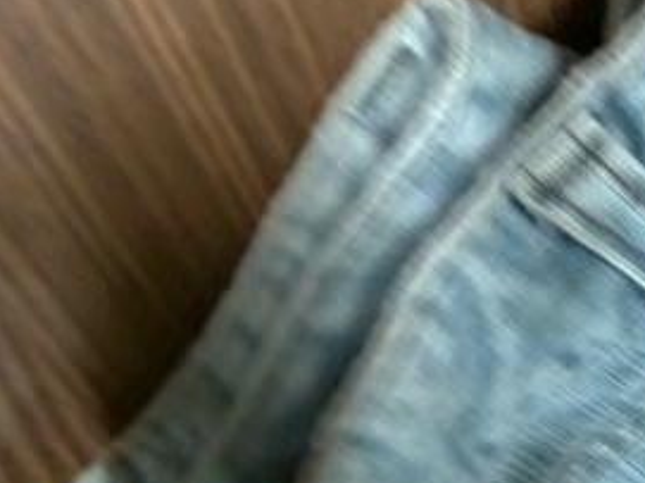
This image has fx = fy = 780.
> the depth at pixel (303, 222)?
122 millimeters
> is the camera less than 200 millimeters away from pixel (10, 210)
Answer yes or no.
yes
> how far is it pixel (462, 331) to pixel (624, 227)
31 millimeters
